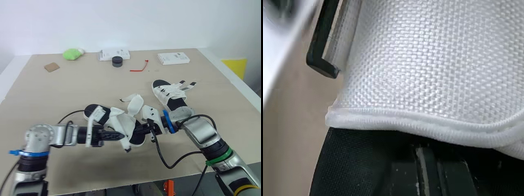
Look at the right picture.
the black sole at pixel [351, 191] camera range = 3.8 in
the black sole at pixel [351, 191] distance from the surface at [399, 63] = 1.8 in
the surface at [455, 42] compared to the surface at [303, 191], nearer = the surface at [455, 42]
